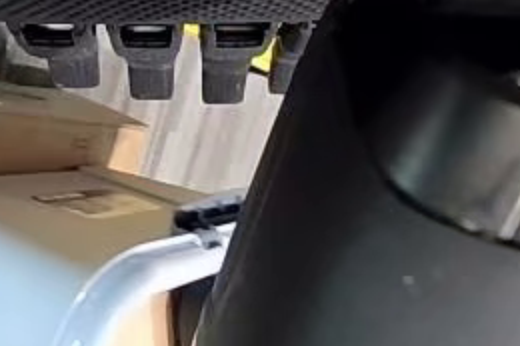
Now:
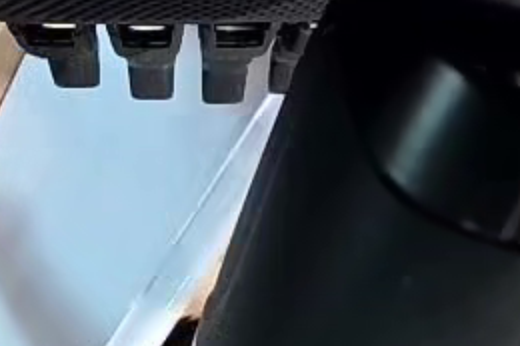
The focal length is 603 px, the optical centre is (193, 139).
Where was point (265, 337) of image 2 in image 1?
on the gripper
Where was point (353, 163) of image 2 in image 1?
on the gripper
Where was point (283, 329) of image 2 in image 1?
on the gripper
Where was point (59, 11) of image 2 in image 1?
on the gripper
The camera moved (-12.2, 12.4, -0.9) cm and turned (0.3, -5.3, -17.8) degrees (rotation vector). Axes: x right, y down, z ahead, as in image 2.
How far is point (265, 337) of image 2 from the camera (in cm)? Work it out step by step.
Same point in image 1: it moves with the camera, so can't triangulate
Depth by eye ~ 6.8 cm
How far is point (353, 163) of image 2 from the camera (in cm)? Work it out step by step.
Same point in image 1: it moves with the camera, so can't triangulate
Depth by eye ~ 5.5 cm
